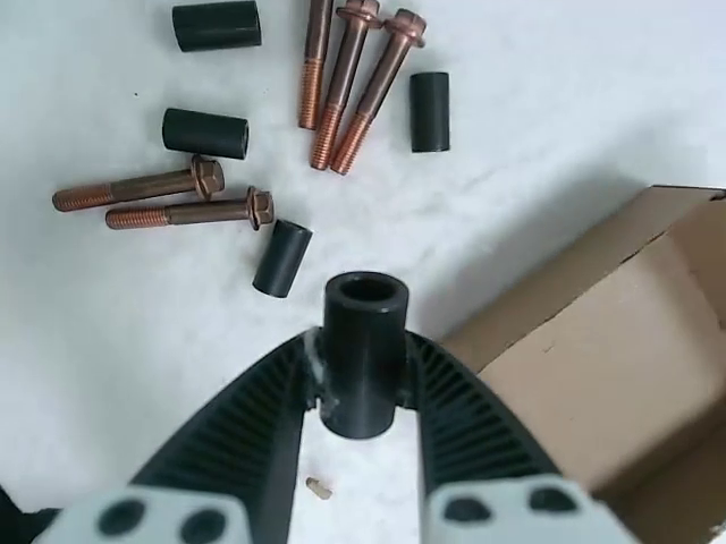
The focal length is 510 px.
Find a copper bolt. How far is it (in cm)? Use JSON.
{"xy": [202, 178], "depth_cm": 21.9}
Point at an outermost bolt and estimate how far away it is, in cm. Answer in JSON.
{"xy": [255, 209], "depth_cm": 22.6}
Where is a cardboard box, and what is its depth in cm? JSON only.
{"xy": [604, 350], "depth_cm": 27.5}
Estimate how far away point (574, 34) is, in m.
0.232
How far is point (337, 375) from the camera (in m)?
0.121
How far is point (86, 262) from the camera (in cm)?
23.8
